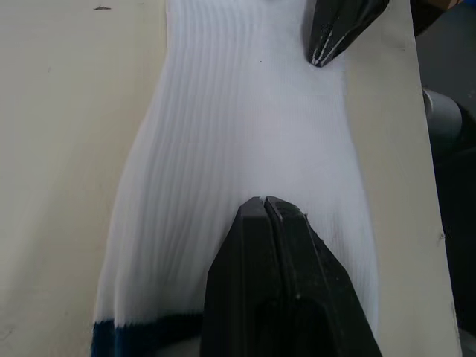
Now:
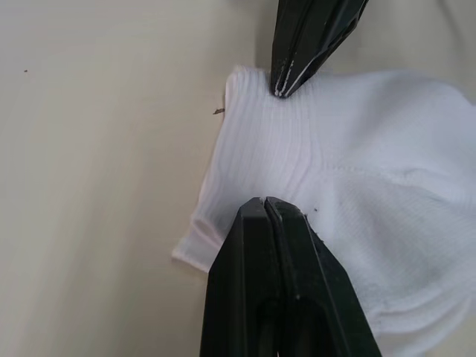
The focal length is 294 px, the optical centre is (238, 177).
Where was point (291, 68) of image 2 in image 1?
moved
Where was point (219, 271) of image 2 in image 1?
on the gripper
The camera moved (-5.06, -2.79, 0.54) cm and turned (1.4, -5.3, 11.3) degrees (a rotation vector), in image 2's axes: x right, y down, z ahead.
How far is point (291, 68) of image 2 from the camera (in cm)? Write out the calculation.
Same point in image 1: it moved, so can't triangulate
Depth ≈ 10.9 cm
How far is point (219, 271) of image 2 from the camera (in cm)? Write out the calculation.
Same point in image 1: it moves with the camera, so can't triangulate
Depth ≈ 6.4 cm
